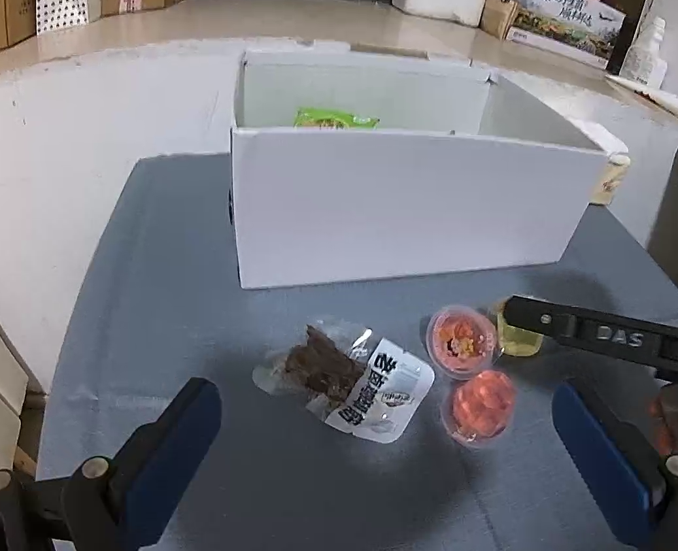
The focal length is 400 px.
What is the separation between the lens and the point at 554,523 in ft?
0.557

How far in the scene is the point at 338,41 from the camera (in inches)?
14.42

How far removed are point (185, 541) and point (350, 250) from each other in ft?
0.682

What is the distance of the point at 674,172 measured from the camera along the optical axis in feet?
1.759

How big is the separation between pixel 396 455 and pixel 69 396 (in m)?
0.200

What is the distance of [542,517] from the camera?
0.173 metres

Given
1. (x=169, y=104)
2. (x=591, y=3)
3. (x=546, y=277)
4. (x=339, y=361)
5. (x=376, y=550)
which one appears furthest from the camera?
(x=591, y=3)

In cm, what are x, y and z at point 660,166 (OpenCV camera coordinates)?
(56.3, -19.3, 52.3)

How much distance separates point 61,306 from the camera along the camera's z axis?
0.532m

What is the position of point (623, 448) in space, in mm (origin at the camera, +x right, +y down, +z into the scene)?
(60, 39, 65)

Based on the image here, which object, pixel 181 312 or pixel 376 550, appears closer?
pixel 376 550

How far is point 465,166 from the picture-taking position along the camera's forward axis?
9.44 inches

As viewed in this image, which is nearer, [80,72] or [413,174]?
[413,174]

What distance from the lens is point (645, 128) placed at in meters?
0.468

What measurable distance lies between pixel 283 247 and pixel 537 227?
0.201m

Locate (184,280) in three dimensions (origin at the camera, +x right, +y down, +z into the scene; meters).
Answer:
(-0.114, 0.004, 0.280)

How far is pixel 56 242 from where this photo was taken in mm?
457

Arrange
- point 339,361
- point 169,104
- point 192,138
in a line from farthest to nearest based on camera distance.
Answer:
1. point 192,138
2. point 169,104
3. point 339,361

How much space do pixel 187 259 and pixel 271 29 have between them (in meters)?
0.281

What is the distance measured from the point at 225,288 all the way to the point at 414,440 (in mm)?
164

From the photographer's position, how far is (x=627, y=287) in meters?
0.324

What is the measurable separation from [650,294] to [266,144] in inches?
15.18

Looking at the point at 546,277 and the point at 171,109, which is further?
the point at 171,109
